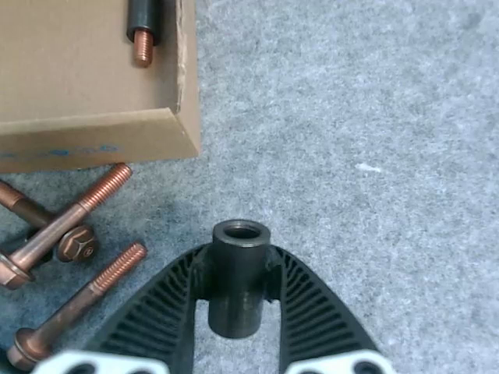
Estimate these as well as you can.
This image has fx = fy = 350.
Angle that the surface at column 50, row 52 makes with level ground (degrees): 1
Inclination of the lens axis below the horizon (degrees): 77
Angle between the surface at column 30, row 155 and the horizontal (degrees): 90
